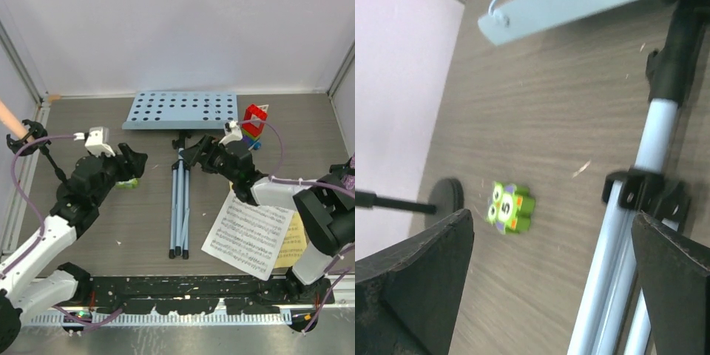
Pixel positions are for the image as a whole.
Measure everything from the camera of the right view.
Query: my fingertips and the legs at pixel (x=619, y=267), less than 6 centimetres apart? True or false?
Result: false
